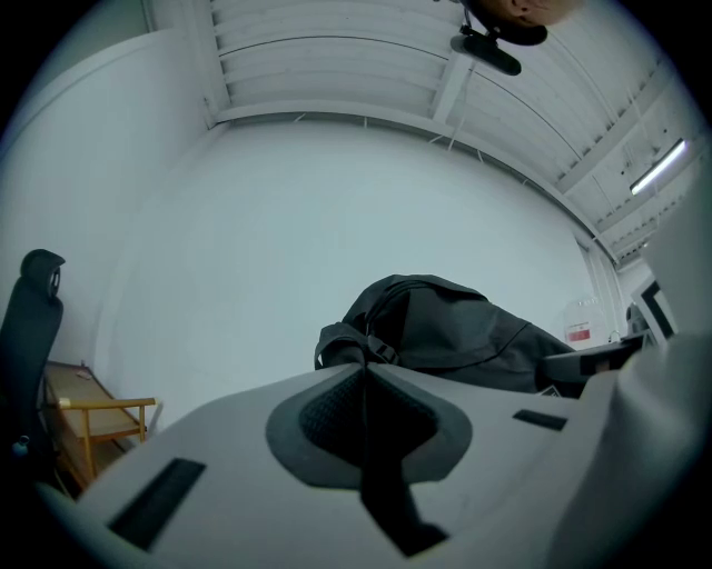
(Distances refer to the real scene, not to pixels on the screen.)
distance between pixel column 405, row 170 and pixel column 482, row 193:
59 cm
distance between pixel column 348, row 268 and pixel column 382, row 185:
53 cm
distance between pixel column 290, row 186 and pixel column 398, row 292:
82 cm
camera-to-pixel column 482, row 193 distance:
94 cm
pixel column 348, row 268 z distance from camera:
61 cm
